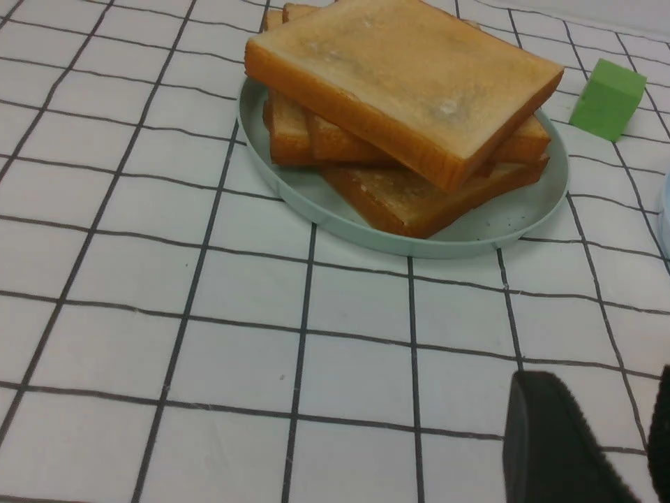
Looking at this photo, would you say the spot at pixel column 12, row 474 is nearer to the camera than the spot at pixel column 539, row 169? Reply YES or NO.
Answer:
YES.
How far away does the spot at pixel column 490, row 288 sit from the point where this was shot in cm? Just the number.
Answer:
29.3
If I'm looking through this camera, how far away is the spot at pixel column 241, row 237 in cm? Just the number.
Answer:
28.6
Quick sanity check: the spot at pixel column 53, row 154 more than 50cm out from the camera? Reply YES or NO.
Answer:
NO.
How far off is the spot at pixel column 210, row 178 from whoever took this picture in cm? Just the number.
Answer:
31.0
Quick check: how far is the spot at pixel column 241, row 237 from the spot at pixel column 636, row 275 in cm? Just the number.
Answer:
20.1
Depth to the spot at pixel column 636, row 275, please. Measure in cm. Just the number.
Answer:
31.8
